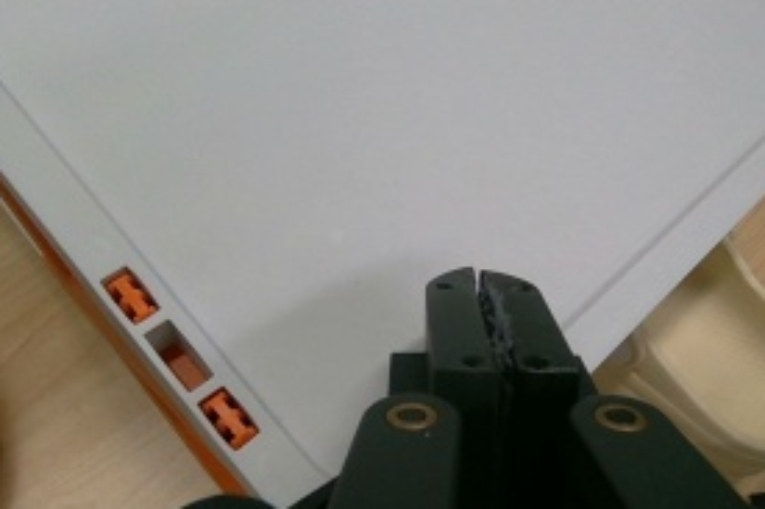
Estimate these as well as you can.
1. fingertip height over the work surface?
167 millimeters
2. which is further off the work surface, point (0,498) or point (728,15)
point (728,15)
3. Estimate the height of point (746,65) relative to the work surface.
170 millimeters
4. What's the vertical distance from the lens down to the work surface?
270 millimeters
